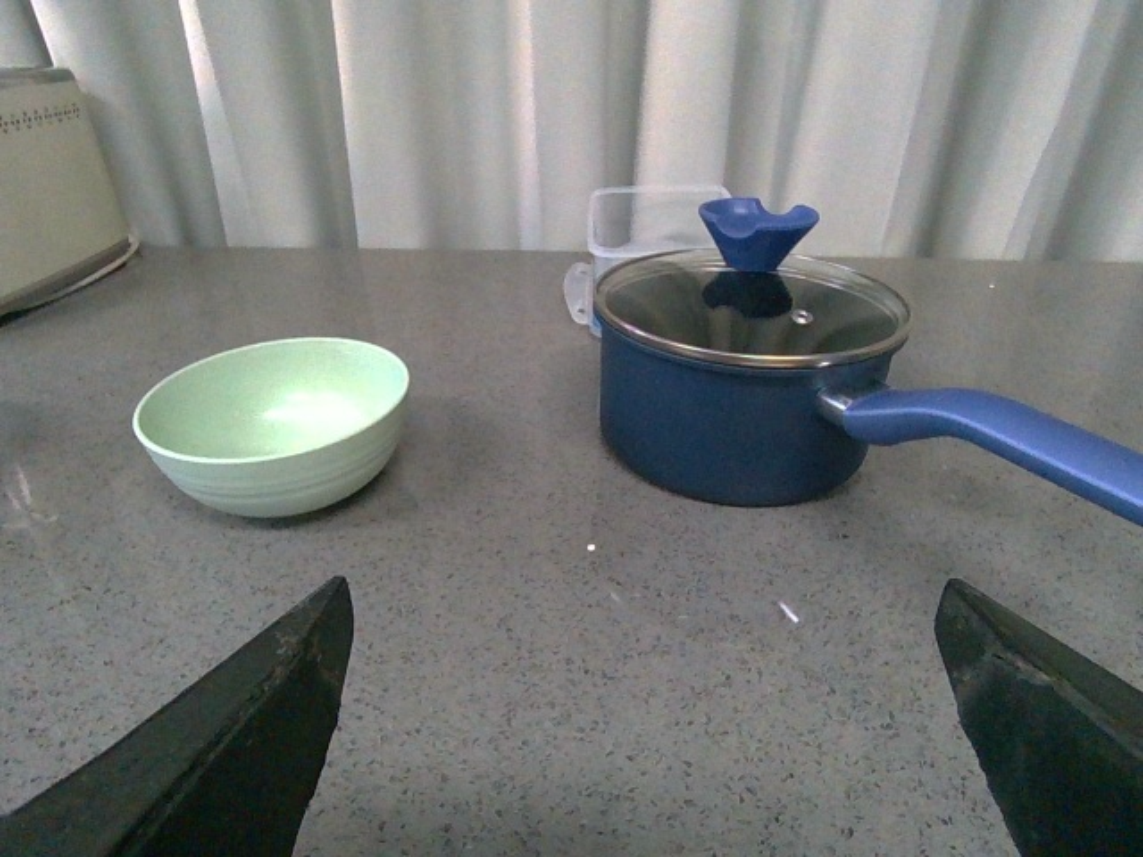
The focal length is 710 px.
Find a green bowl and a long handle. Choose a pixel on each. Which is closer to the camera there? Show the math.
Green bowl: pixel (272, 422), depth: about 42.6 cm
Long handle: pixel (1001, 438), depth: about 26.4 cm
Comparison: 26.4 < 42.6
Answer: long handle
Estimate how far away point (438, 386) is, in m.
0.50
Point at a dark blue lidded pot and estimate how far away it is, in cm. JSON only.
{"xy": [749, 381], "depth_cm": 33.5}
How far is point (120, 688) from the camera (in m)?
0.28
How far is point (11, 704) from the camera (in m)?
0.27
